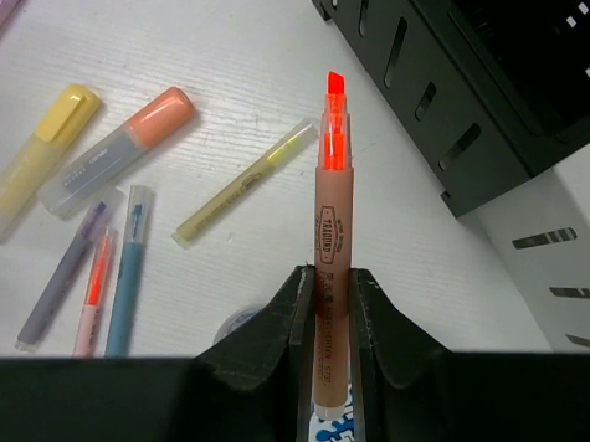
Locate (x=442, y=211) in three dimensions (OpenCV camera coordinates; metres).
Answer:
(0.099, -0.006, 0.322)

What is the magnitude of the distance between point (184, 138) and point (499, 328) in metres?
0.246

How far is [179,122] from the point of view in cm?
33.2

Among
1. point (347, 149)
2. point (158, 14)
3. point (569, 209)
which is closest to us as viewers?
point (347, 149)

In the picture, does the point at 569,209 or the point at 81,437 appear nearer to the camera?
the point at 81,437

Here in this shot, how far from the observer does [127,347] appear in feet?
1.070

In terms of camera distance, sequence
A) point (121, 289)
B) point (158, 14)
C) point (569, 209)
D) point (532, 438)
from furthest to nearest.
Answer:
point (158, 14)
point (121, 289)
point (569, 209)
point (532, 438)

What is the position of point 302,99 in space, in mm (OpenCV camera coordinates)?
(6, -84, 339)

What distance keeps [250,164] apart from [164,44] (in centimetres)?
10.9

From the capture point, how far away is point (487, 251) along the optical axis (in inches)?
12.46

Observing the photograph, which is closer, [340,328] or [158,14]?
[340,328]

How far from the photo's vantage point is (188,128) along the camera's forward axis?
342 millimetres

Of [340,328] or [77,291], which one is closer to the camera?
[340,328]

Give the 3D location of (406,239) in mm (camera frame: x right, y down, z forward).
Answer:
(75, 12, 322)

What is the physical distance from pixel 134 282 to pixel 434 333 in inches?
7.78

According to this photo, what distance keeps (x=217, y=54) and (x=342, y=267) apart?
25.6 centimetres

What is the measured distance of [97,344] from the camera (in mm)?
328

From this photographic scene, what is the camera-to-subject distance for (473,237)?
318 mm

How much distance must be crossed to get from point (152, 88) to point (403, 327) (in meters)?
0.303

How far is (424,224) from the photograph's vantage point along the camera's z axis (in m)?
0.322

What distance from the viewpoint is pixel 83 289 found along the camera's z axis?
0.334 meters

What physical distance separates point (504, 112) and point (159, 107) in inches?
8.69

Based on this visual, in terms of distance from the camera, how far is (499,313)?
0.311 m
